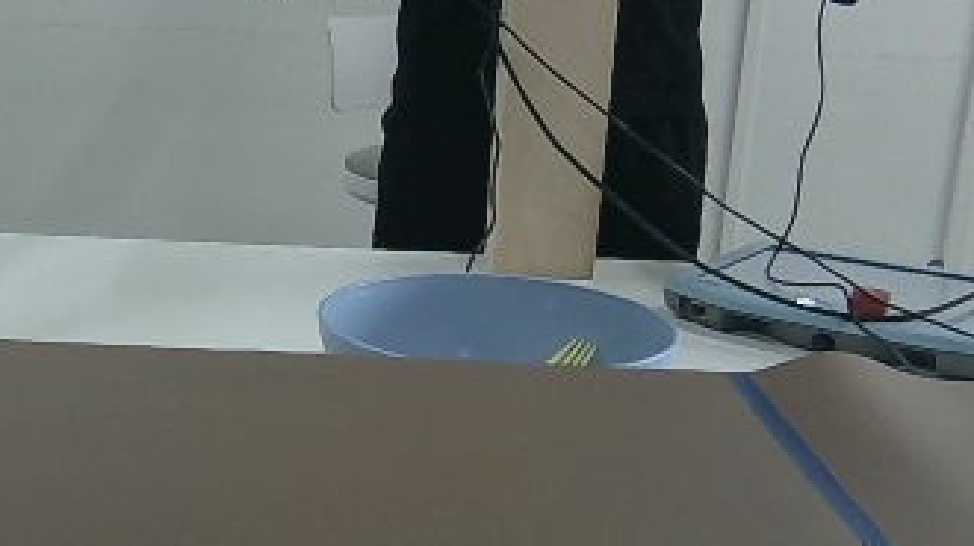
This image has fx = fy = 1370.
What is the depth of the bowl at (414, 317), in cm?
75.9
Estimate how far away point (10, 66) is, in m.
2.456
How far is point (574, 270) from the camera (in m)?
1.234
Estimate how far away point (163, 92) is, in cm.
247.5
